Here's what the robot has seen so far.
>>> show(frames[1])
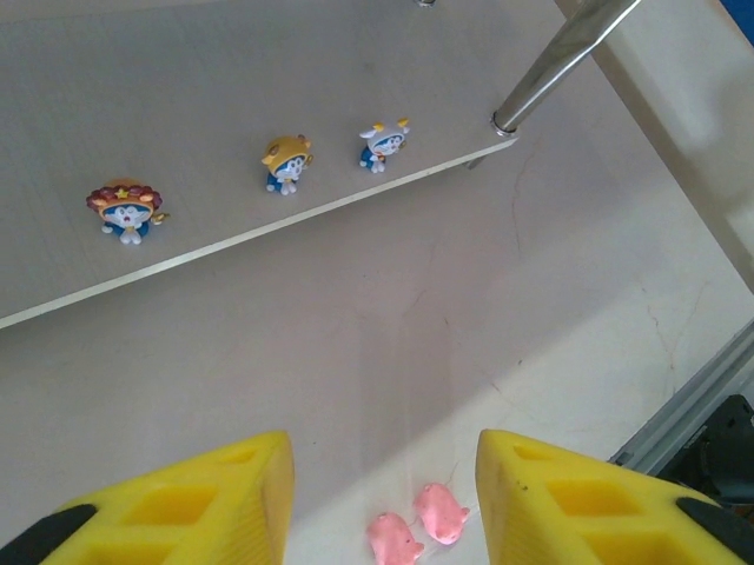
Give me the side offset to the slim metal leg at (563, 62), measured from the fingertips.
My estimate is 148 mm to the right.
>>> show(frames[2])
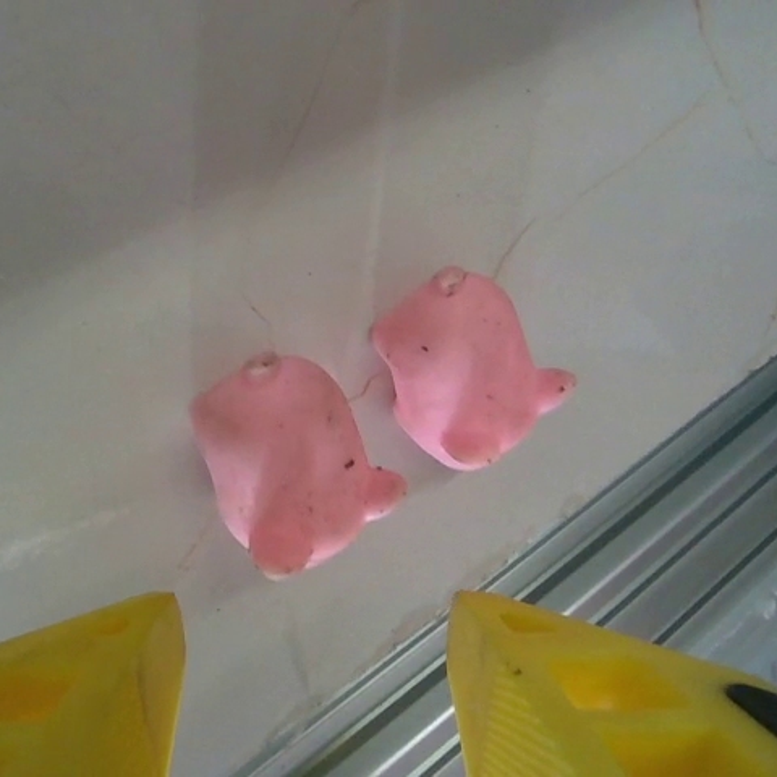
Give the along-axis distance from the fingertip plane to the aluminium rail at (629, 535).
The aluminium rail at (629, 535) is 94 mm ahead.
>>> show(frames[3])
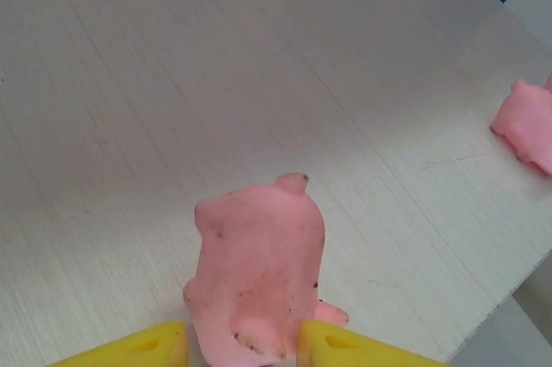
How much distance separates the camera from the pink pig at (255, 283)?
Roughly 84 mm from the viewpoint.
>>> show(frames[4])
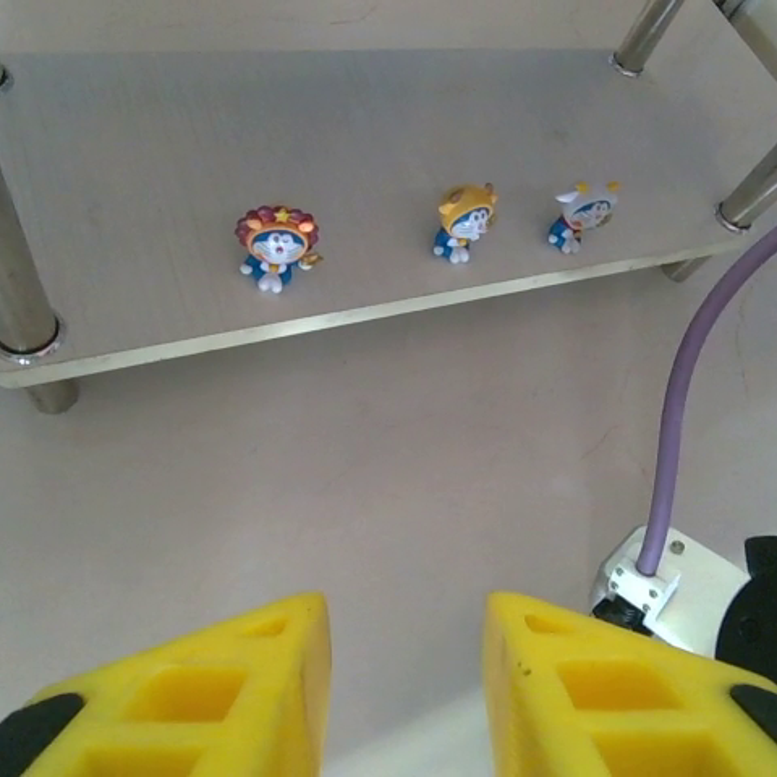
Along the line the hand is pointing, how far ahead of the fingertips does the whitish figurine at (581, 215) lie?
Looks like 312 mm.
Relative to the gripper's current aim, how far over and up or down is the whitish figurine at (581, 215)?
Slide 105 mm to the right and 1 mm up.
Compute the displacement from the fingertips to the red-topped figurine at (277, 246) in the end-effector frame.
I'd say 59 mm to the left, 2 mm up and 229 mm forward.
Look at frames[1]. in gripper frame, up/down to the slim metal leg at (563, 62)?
Shift 71 mm up to line up.
